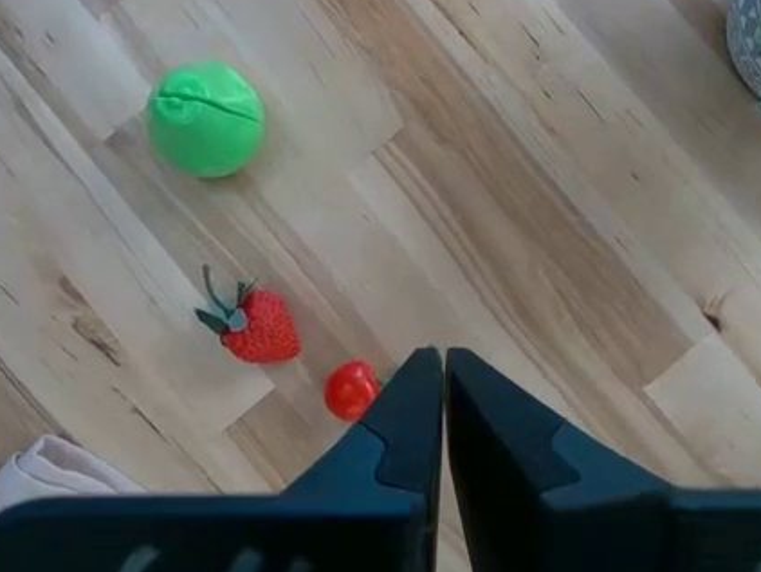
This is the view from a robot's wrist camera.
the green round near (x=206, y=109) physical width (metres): 0.047
